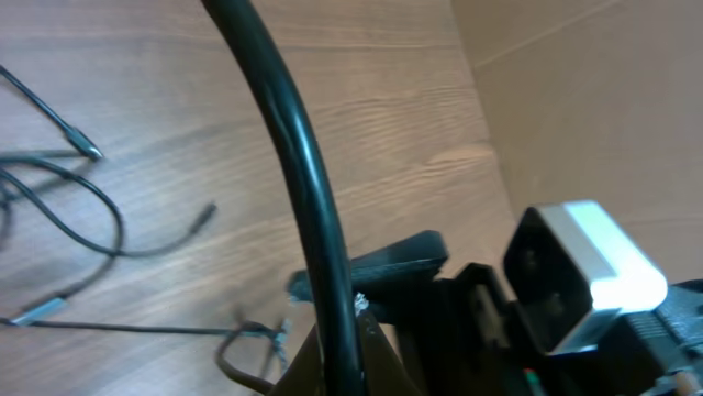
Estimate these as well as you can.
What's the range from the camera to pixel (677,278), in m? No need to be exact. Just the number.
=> 0.64
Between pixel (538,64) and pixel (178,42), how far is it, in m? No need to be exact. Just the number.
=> 0.65
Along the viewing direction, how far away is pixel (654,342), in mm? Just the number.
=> 97
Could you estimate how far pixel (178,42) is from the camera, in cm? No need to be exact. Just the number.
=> 38
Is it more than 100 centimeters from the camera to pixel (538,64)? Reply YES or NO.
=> NO
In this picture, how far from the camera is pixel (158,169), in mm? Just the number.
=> 351
